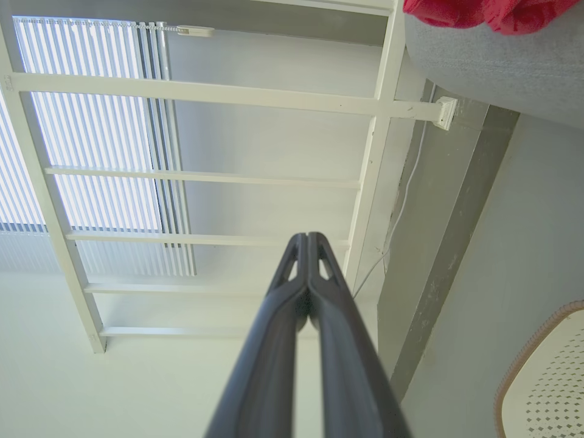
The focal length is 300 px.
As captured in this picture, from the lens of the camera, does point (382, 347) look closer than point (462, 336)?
No

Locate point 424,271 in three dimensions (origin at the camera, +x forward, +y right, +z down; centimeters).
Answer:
(81.6, 36.3, 14.4)

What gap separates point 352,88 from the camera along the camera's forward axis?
2.228 ft

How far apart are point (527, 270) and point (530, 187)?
0.14 m

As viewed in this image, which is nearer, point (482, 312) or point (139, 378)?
point (482, 312)

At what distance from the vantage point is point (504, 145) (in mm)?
552

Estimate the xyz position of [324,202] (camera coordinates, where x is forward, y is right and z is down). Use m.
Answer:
(0.888, 0.096, -0.047)

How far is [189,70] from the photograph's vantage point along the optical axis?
0.65 meters

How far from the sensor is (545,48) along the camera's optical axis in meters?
0.16

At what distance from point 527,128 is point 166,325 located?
109.8cm

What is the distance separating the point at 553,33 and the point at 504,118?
48.9 centimetres

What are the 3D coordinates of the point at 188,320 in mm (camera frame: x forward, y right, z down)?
(1019, -353, 347)

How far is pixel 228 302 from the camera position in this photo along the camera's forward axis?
106.2cm

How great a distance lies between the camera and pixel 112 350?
96.7cm

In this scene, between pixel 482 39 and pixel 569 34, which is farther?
pixel 482 39

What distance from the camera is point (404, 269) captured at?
0.81m

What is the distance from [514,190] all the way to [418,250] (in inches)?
11.49

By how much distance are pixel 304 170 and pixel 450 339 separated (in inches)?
22.42

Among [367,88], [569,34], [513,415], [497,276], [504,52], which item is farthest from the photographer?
[367,88]

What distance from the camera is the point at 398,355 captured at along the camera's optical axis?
95.8 centimetres

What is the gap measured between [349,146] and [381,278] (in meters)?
0.41

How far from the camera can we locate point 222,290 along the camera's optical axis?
1.05m

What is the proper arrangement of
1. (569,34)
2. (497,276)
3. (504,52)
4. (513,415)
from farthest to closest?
(497,276)
(513,415)
(504,52)
(569,34)
